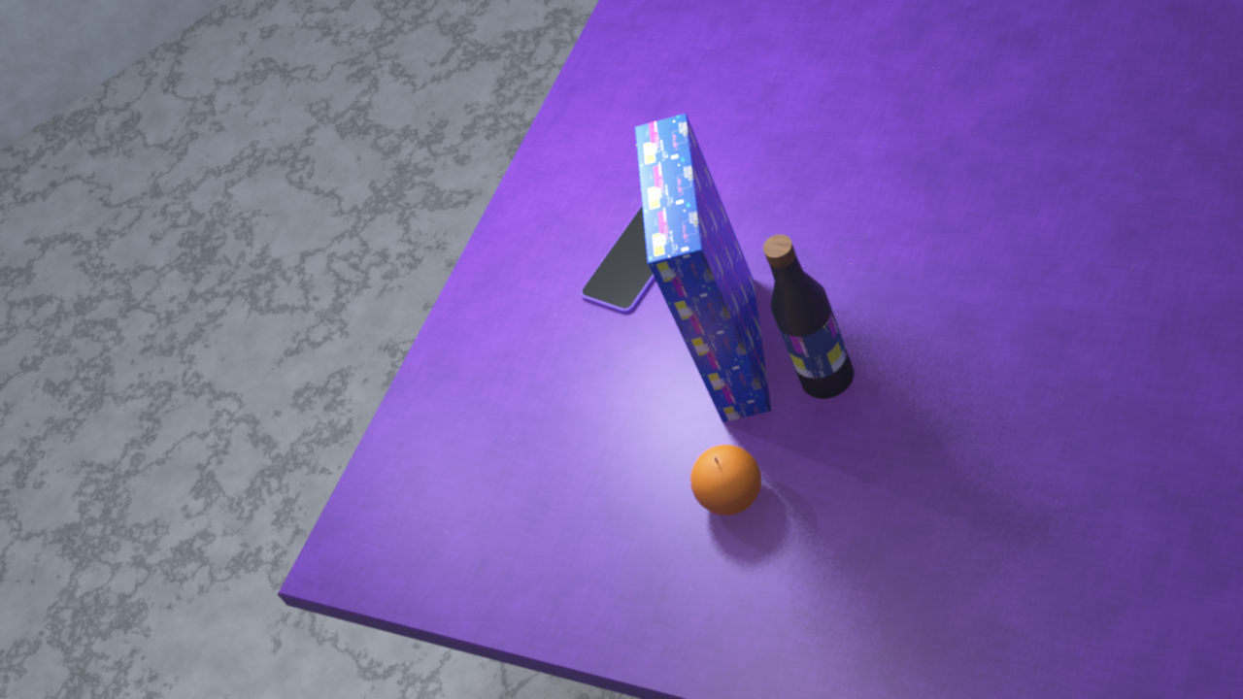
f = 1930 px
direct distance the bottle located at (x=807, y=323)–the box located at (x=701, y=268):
15 centimetres
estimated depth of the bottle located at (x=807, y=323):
201 centimetres
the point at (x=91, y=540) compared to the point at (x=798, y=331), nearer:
the point at (x=798, y=331)
